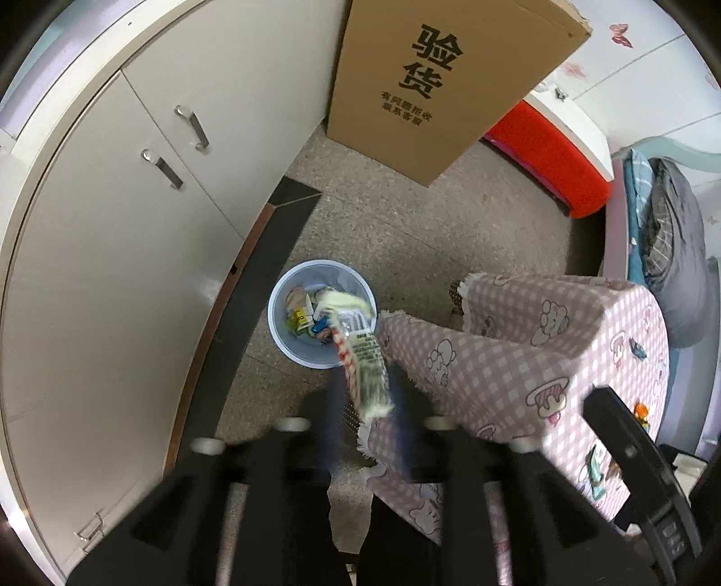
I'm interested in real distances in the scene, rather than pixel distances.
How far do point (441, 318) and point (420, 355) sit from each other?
0.500 metres

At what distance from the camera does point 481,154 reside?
1.033m

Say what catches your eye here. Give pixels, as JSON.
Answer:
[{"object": "printed snack wrapper", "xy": [362, 361]}]

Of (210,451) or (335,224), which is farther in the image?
(335,224)

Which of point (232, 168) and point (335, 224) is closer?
point (232, 168)

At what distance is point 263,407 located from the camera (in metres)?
0.818

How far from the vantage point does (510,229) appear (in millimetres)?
1039

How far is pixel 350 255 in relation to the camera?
900 mm

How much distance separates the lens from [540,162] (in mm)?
904

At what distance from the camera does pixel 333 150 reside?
2.969 feet

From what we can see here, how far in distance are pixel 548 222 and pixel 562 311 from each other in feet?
3.510

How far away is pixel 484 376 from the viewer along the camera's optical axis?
0.326 m

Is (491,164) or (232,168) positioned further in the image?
(491,164)

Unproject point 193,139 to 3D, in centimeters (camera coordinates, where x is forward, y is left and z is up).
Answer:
(29.3, 24.3, 23.3)

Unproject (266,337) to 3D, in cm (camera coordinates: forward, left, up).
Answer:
(83.5, 30.2, -11.4)

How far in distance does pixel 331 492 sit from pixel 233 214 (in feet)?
3.160

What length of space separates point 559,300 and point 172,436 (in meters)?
1.125

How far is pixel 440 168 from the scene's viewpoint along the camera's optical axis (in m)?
0.839
